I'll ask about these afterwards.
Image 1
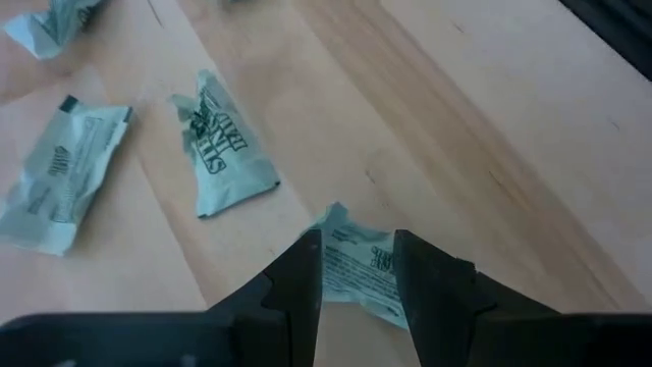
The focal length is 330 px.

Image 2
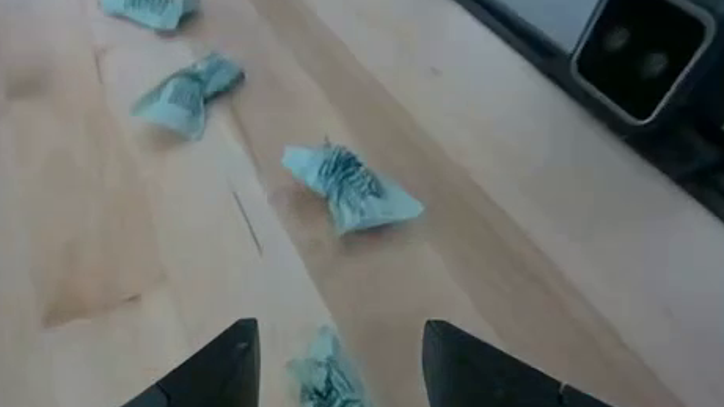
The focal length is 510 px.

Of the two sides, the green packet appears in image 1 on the left.
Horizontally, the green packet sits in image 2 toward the left.
